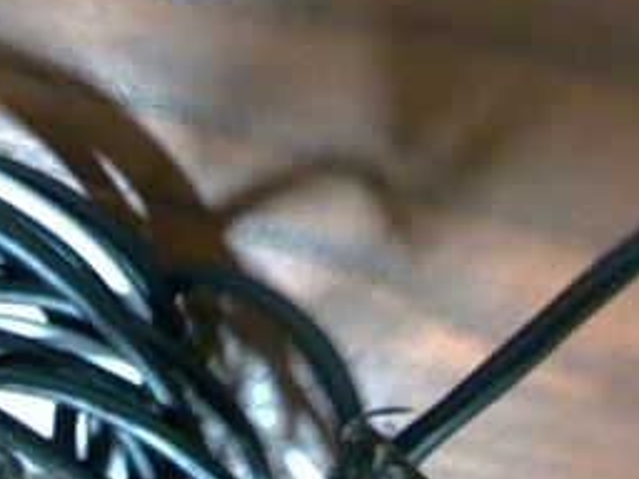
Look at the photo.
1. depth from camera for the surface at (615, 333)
That's 141 mm.
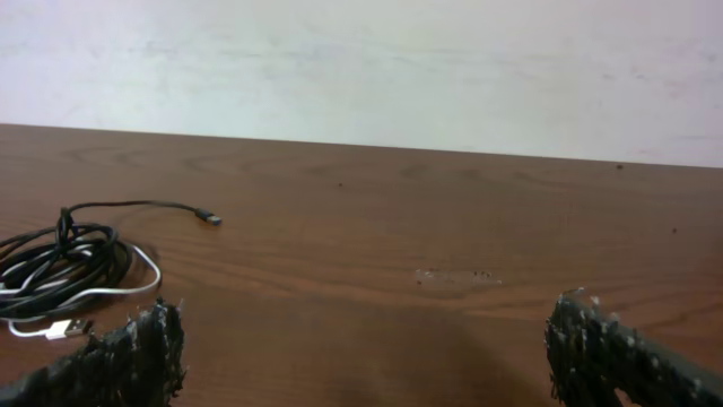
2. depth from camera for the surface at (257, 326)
That's 296 mm.
